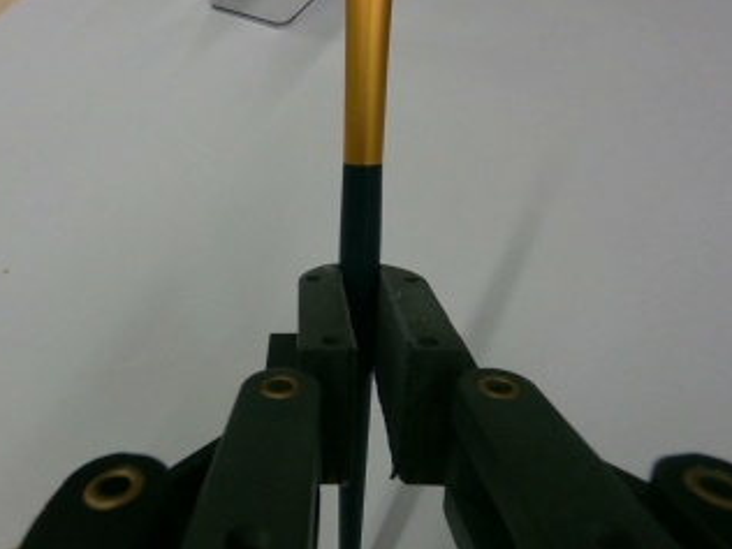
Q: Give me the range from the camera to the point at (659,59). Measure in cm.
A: 24.2 cm
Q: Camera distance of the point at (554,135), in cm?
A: 22.2 cm
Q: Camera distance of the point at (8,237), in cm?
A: 20.9 cm
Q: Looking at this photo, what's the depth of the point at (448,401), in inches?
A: 3.0 in
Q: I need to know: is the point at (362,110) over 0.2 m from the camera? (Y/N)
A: N
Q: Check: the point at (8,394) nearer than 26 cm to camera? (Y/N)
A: Y
